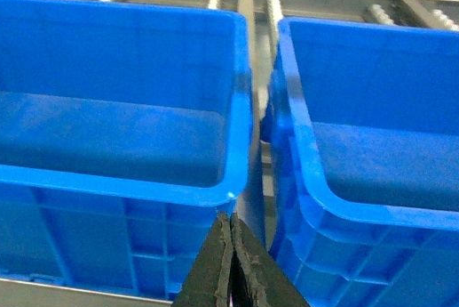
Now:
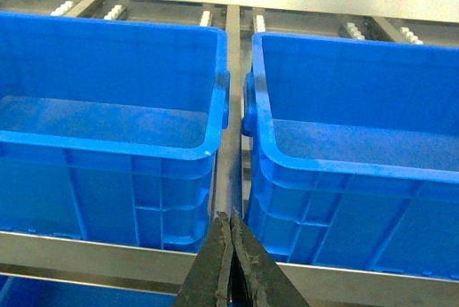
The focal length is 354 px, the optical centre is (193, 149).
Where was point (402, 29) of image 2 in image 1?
[435, 12]
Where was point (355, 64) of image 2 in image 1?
[401, 57]
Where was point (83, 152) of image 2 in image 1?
[58, 189]
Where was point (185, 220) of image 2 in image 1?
hidden
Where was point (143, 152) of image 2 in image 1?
[141, 193]
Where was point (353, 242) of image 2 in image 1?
[417, 301]
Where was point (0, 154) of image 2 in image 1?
out of view
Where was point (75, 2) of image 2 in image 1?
out of view
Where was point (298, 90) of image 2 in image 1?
[329, 87]
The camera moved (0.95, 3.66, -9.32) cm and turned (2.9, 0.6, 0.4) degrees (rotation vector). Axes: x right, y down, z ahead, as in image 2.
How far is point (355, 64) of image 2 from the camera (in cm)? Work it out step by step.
In image 1: (401, 57)
Lens distortion: small
Without the rotation = (401, 57) rotated by (-2.9, -0.6, -0.4) degrees = (393, 75)
Disparity in x = 393 - 355 = 38 px
Pixels from centre = 393 - 193 = 200 px
Depth = (focal length * move right - pixels from centre * move ahead) / disparity = (354 * 0.95 - 200 * (-9.32)) / 38 = (336.3 - (-1864)) / 38 = 2200.3 / 38 = 57.9 cm
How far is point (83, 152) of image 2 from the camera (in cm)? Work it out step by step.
In image 1: (58, 189)
Lens distortion: small
Without the rotation = (58, 189) rotated by (-2.9, -0.6, -0.4) degrees = (53, 208)
Disparity in y = 208 - 152 = 56 px
Pixels from centre = 208 - 149 = 59 px
Depth = (focal length * move down - pixels from centre * move ahead) / disparity = (354 * 3.66 - 59 * (-9.32)) / 56 = (1295.64 - (-549.88)) / 56 = 1845.52 / 56 = 33.0 cm
